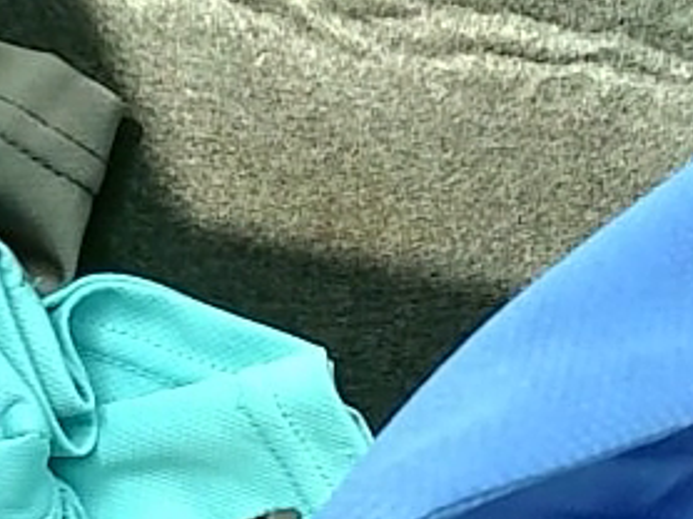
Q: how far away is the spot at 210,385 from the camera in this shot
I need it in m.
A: ~0.217 m
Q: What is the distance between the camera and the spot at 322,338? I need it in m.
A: ~0.226 m
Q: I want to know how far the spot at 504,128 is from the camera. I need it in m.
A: ~0.217 m
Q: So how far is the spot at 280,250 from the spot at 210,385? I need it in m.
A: ~0.030 m
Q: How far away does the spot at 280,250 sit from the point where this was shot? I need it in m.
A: ~0.224 m
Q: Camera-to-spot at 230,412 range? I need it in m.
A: ~0.217 m
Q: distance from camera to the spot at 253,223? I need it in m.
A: ~0.224 m
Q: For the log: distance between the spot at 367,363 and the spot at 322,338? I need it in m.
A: ~0.010 m
